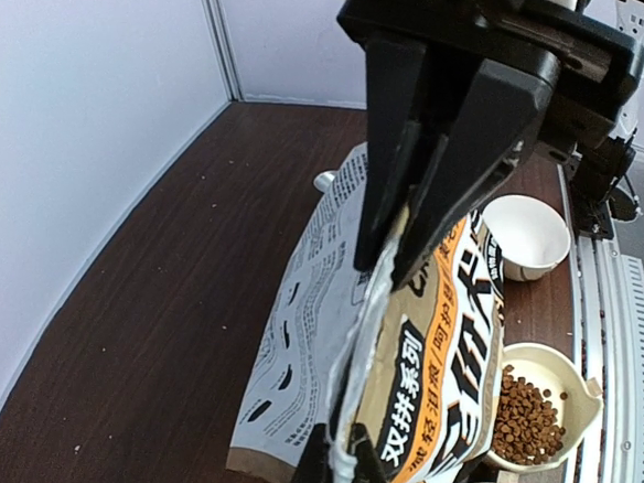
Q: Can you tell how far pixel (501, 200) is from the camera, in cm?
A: 43.5 cm
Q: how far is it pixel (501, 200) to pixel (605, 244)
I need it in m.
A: 0.197 m
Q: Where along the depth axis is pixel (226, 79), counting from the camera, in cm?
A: 81.8 cm
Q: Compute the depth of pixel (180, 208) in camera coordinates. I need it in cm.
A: 58.8 cm
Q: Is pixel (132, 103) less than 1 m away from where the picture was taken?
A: Yes
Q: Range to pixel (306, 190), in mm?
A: 579 mm
